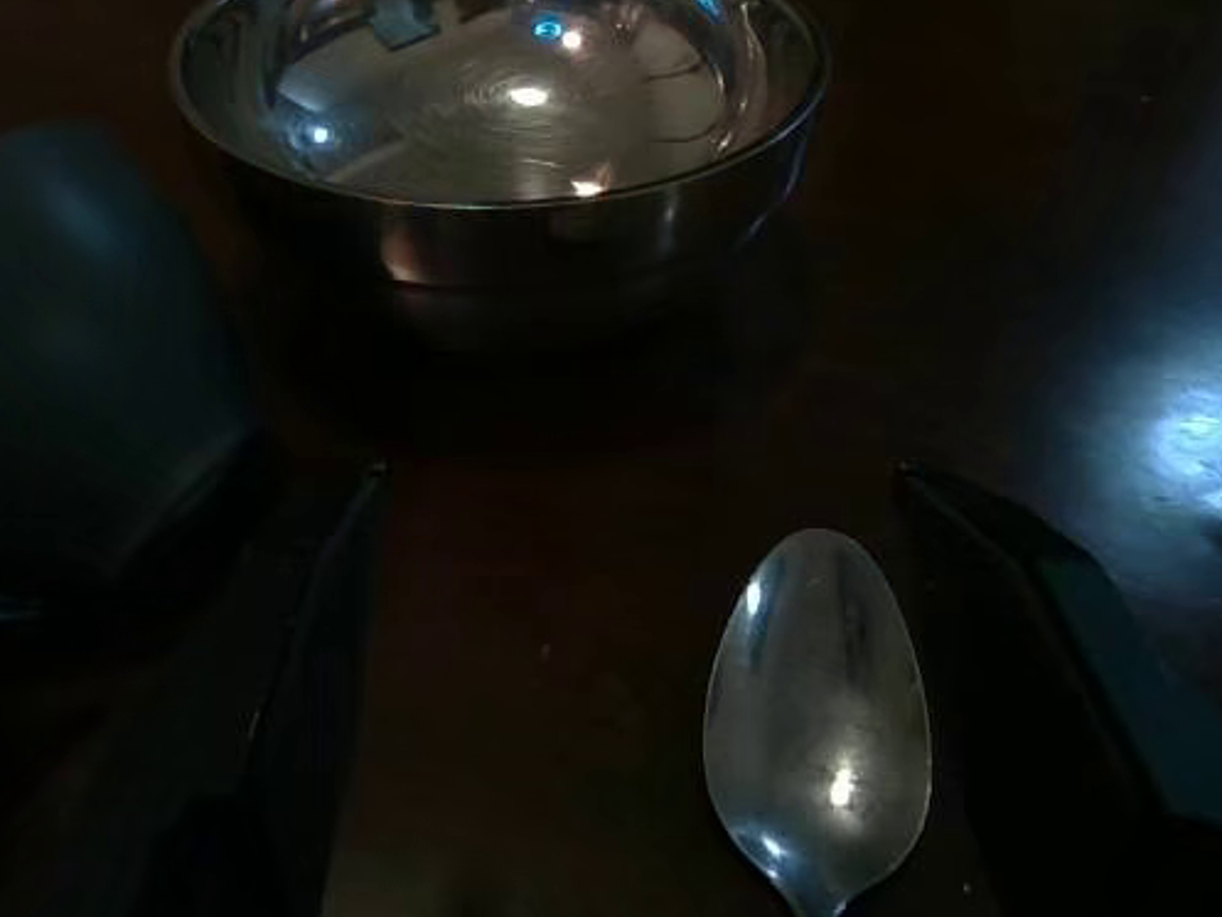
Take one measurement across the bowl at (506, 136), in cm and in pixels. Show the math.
Real span: about 12.6 cm
Endpoints: (210, 147), (812, 125)
Span in pixels = sqrt((812 - 210)^2 + (147 - 125)^2) = 602 px
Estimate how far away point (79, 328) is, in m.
0.16
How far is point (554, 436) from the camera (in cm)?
23.6
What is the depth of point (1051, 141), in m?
0.36
